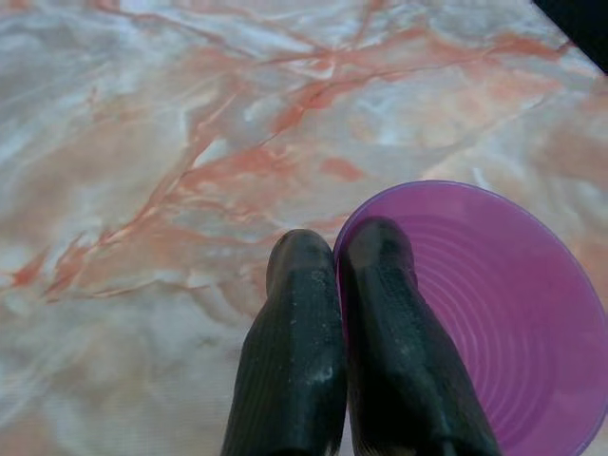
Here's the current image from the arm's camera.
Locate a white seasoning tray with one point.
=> This image doesn't seem to have a white seasoning tray in it.
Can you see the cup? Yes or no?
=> Yes
